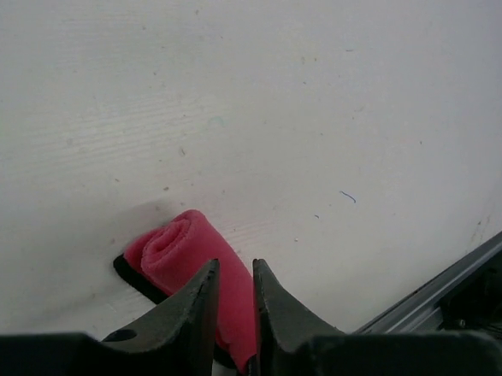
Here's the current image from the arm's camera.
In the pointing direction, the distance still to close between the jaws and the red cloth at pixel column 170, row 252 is 24 mm.
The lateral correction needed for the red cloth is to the left.
